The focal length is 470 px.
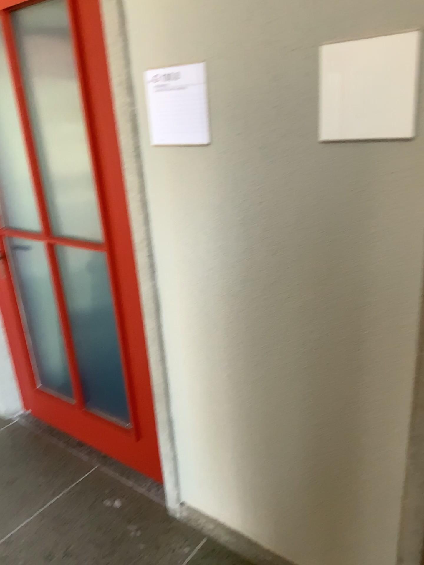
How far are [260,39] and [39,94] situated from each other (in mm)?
2197

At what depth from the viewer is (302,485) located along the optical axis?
4.91 feet

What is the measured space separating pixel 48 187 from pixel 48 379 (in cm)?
114

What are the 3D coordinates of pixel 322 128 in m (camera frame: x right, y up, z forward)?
(0.26, 0.35, 1.11)

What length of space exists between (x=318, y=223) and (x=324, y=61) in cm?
37

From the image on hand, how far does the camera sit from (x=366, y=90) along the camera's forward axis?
1.02 meters

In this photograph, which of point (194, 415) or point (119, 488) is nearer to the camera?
point (194, 415)

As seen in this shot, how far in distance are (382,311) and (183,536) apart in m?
1.29

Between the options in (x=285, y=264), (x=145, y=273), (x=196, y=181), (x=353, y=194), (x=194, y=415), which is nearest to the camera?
(x=353, y=194)

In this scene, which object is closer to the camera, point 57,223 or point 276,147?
point 276,147

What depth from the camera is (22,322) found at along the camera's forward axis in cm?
265

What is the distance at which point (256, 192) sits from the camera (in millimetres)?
1264

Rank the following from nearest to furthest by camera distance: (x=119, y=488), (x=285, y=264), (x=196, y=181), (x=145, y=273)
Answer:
(x=285, y=264) → (x=196, y=181) → (x=145, y=273) → (x=119, y=488)

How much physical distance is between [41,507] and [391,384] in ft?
5.39

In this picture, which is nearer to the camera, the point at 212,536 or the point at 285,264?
the point at 285,264

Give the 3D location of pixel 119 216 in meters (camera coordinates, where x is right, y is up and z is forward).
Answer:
(-0.33, 0.22, 1.70)

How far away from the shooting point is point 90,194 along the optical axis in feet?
10.7

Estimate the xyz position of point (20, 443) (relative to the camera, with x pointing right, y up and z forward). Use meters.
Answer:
(-1.01, -0.88, 2.47)

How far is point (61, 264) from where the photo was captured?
6.79 feet

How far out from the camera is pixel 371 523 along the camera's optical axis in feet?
4.52

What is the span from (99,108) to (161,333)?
0.79 metres

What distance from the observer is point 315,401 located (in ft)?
4.48

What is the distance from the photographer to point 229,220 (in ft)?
4.41
